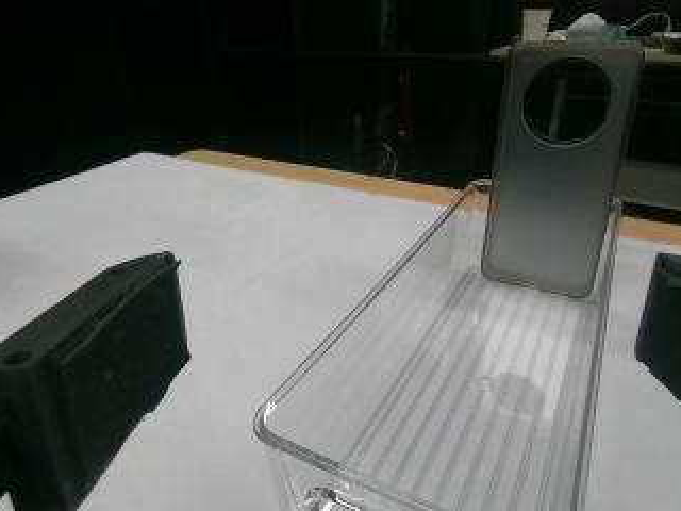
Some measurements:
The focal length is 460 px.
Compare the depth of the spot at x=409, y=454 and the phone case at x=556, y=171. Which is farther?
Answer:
the phone case at x=556, y=171
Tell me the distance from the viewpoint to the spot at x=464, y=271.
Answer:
35.7 centimeters
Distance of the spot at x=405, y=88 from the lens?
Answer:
207.0 centimeters
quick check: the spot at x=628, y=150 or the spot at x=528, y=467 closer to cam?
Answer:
the spot at x=528, y=467
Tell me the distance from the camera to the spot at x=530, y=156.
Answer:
30.1 centimeters
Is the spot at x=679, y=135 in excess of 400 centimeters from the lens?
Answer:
no
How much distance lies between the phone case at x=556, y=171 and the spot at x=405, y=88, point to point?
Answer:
191.1 centimeters
